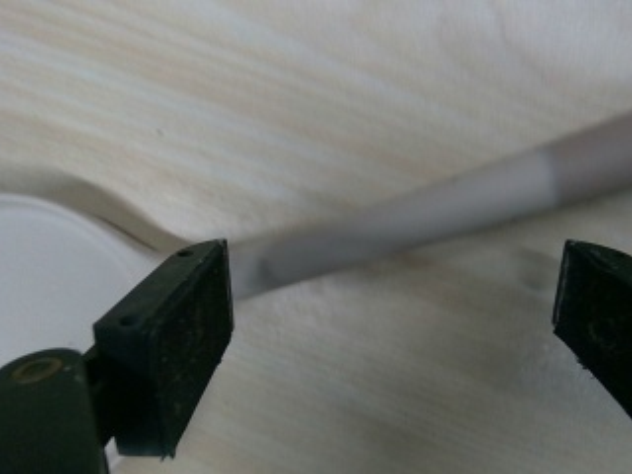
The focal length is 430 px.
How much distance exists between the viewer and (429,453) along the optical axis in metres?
0.12

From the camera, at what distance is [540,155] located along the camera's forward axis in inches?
3.99

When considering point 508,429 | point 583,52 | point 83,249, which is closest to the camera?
point 583,52

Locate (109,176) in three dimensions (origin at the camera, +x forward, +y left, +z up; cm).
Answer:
(13.4, 6.1, 1.8)

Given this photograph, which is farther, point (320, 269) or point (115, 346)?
point (320, 269)

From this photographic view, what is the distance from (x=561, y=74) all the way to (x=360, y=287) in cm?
7.4

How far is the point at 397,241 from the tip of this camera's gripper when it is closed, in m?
0.007

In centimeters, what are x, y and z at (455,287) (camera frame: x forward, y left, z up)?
(11.3, -3.8, -1.4)

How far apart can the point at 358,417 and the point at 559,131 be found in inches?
3.81

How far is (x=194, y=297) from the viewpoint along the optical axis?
0.264 ft

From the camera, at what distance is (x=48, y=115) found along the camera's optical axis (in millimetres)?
136

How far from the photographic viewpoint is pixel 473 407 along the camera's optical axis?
0.12 m

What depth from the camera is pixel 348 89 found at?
0.11m

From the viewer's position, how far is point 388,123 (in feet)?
0.36

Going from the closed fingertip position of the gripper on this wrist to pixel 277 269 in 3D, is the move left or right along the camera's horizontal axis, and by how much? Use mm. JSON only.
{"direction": "left", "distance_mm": 30}

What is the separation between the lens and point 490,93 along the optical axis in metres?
0.10

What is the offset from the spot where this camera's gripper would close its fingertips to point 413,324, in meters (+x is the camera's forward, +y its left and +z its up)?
(0.007, -0.008, -0.018)

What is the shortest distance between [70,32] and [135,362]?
11.0 cm

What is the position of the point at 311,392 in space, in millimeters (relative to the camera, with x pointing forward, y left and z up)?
(130, 1, -47)

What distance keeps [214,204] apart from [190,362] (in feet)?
0.19

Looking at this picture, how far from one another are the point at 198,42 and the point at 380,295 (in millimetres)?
85

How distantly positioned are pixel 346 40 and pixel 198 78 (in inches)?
1.67

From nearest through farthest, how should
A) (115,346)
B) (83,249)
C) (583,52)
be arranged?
(115,346)
(583,52)
(83,249)

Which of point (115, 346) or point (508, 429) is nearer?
point (115, 346)

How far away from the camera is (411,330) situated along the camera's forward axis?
0.390ft

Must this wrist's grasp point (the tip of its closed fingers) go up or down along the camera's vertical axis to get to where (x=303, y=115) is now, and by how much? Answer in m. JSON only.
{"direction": "up", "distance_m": 0.039}
